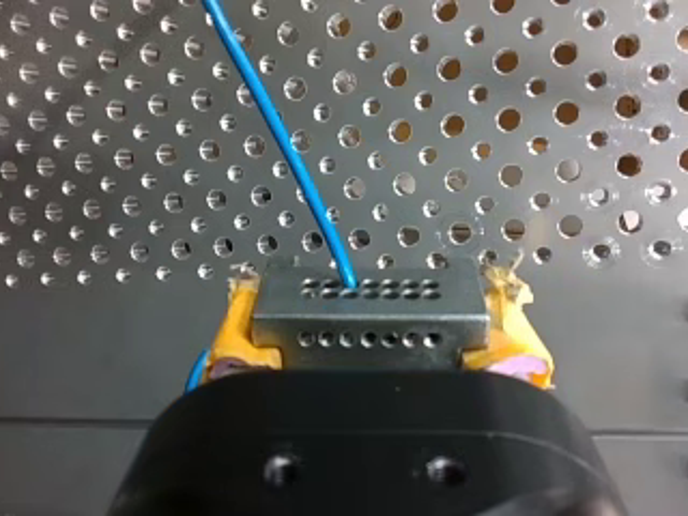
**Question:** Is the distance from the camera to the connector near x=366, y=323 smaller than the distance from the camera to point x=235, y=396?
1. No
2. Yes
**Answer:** 1

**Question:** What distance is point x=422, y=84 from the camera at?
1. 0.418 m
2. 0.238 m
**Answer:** 2

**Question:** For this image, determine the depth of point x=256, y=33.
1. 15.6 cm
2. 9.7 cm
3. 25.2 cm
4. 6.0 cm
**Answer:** 3

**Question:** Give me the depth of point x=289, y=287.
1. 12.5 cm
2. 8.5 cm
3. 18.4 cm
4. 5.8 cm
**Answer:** 1

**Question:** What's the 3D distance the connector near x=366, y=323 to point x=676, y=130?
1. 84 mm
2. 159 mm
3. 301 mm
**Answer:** 2

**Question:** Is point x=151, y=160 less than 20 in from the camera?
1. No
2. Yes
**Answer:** 2

